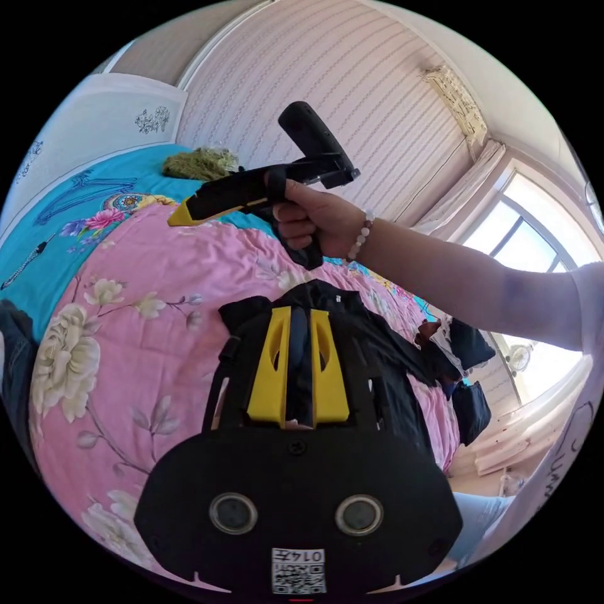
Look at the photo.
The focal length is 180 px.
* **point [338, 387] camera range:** 0.071 meters.
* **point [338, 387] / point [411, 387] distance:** 0.552 meters.
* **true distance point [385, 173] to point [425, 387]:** 1.946 meters.
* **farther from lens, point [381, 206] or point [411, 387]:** Point [381, 206].
